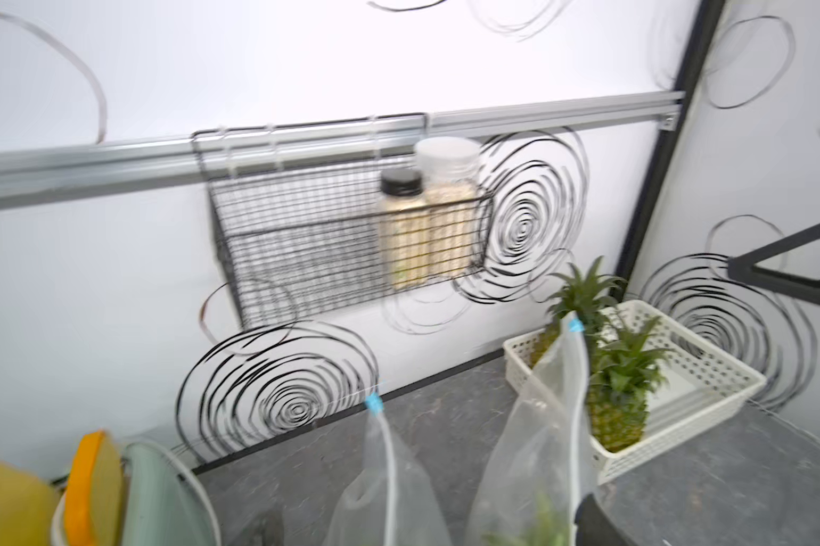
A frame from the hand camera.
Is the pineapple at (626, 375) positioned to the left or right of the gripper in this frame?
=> right
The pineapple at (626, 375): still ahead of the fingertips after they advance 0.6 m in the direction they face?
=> No.
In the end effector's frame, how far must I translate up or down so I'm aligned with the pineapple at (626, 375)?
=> Down by 0.172 m.
